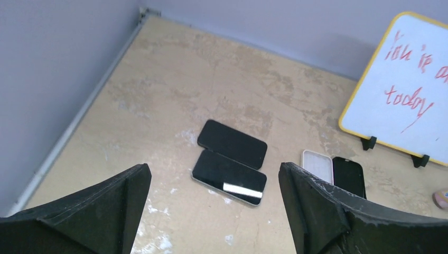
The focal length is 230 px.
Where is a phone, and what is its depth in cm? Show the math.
Pixel: (223, 174)
Endpoints: (196, 163), (262, 191)
Apparent size = √((262 - 196)² + (191 - 163)²) = 72 px
Actual size ≈ 14.2 cm
Depth = focal length × actual size / apparent size = 230 × 14.2 / 72 = 45.4 cm
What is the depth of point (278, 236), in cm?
42.1
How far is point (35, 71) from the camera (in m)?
0.35
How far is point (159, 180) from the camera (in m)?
0.42
